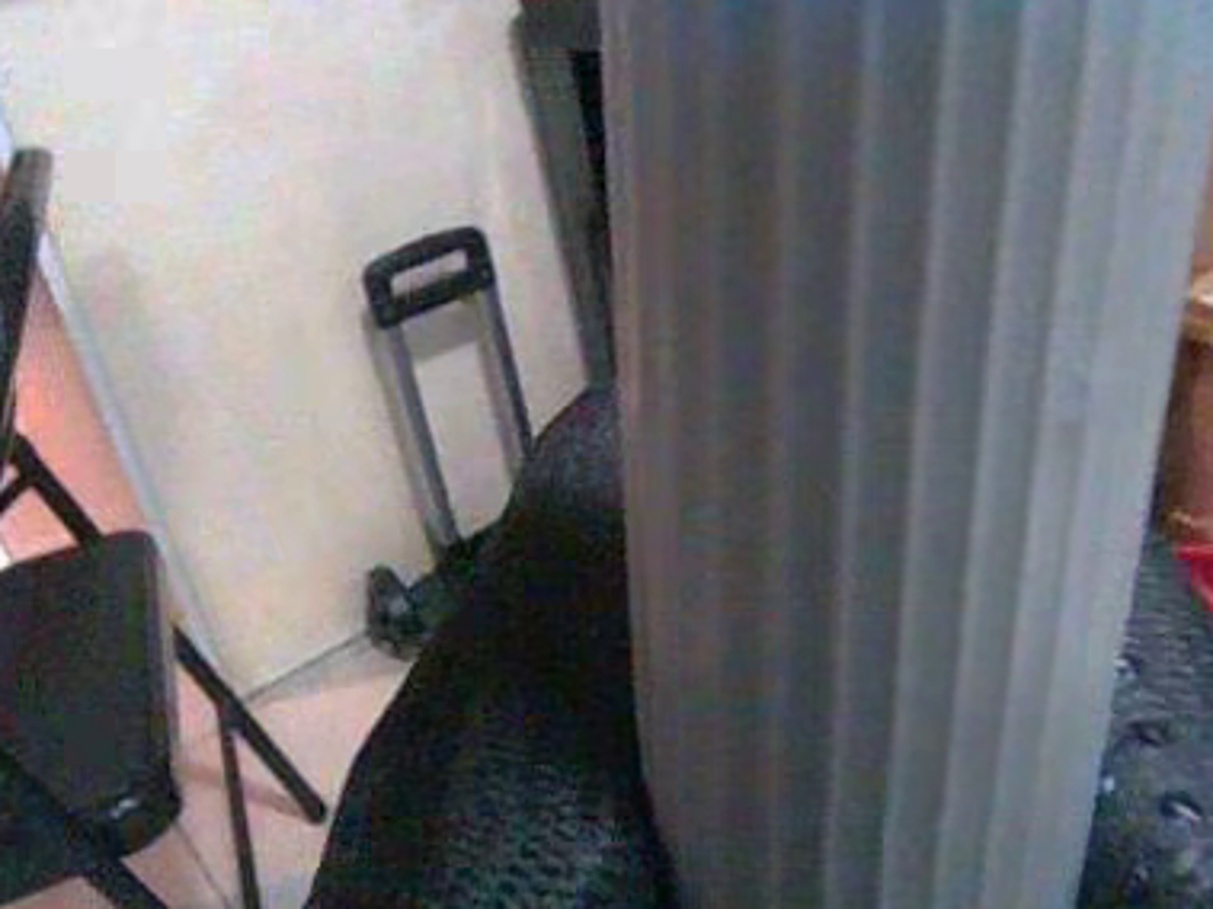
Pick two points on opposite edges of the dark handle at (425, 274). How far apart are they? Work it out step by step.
True size ≈ 14.0 cm
Edges: (369, 298), (487, 249)
Size in the image = √((487 - 369)² + (298 - 249)²) = 128 px
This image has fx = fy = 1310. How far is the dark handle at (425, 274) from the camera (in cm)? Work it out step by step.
Distance = focal length × true size / size in the image = 1310 × 14.0 / 128 = 143.3 cm
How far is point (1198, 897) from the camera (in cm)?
5.5
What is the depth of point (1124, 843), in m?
0.057
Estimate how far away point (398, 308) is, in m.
1.364
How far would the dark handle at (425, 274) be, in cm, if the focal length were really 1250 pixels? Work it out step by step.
Distance = focal length × true size / size in the image = 1250 × 14.0 / 128 = 136.7 cm
